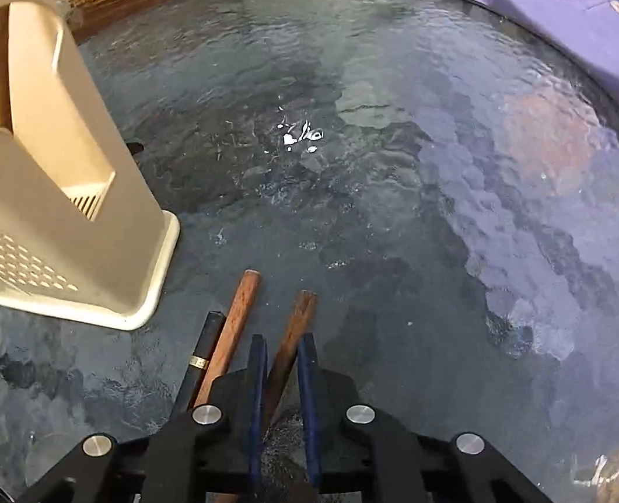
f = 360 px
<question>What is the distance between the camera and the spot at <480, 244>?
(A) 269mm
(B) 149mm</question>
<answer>B</answer>
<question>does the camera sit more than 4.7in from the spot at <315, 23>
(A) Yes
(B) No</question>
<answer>A</answer>
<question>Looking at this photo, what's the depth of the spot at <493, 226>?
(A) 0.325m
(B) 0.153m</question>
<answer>B</answer>
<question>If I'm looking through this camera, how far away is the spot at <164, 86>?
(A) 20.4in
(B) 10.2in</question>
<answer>B</answer>
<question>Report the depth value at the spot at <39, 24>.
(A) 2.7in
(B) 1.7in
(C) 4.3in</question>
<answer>A</answer>
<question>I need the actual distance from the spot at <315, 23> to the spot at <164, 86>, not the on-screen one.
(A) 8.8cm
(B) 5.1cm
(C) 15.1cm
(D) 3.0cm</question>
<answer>C</answer>
